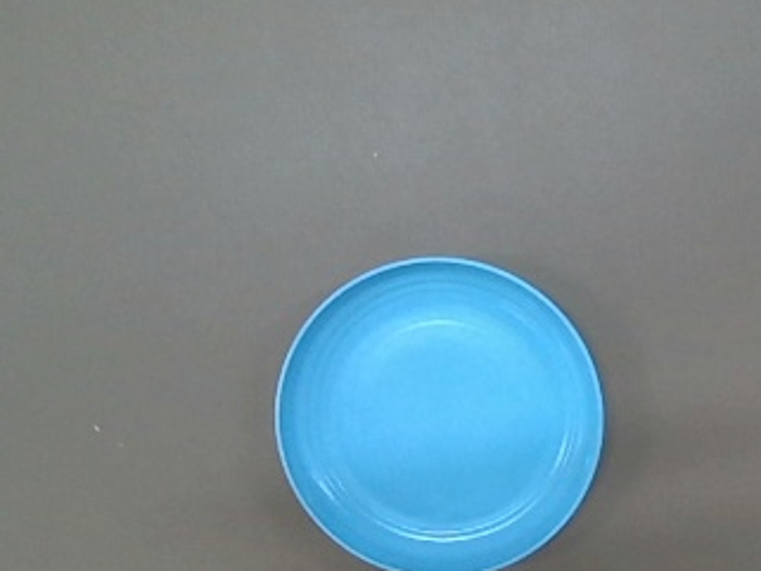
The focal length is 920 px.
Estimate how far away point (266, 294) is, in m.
0.57
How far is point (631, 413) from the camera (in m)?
0.58
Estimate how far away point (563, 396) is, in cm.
56.7
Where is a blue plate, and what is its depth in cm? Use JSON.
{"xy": [442, 394], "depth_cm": 57.1}
